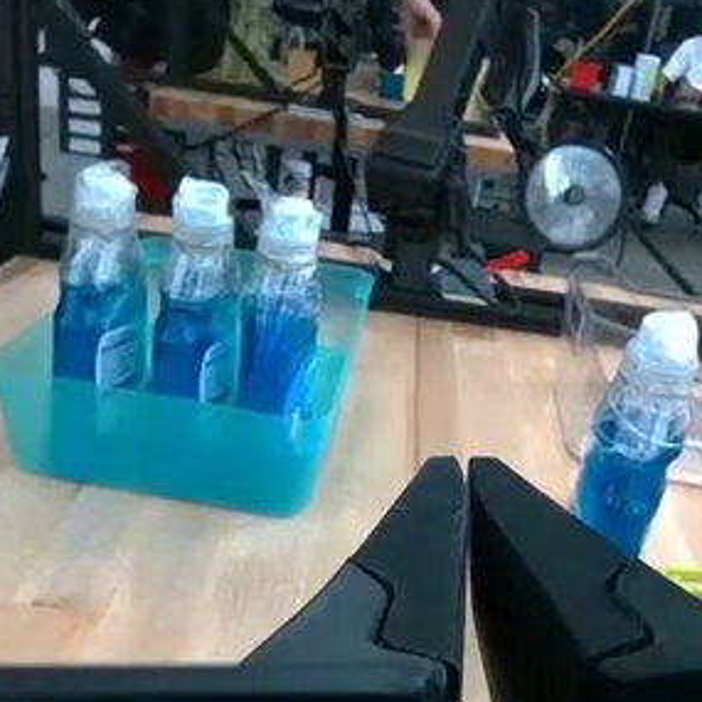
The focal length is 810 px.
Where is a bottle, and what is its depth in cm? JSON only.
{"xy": [641, 415], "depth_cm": 33.3}
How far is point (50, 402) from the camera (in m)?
0.425
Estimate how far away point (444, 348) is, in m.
0.695
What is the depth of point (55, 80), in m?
0.718
